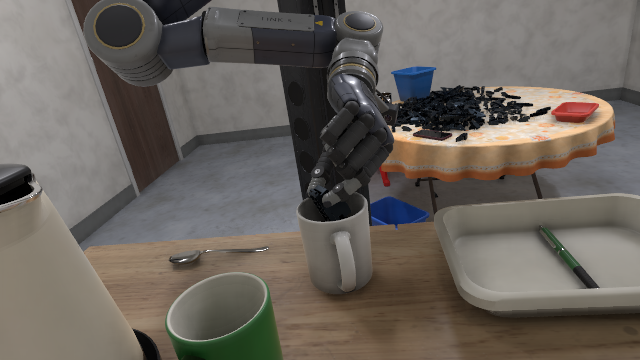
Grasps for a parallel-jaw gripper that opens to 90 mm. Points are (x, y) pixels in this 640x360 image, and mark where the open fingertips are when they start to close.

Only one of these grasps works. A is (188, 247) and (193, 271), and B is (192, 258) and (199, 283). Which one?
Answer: A

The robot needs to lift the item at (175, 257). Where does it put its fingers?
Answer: [[187, 248], [189, 272]]

